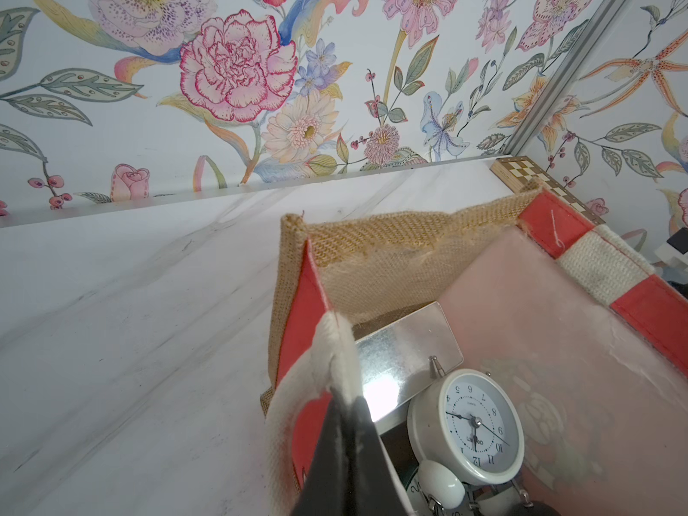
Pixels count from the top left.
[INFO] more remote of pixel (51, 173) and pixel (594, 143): pixel (594, 143)
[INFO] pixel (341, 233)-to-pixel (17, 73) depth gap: 7 inches
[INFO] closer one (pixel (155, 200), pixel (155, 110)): pixel (155, 110)
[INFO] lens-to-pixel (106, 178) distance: 16 inches
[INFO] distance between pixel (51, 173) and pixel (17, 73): 4 inches
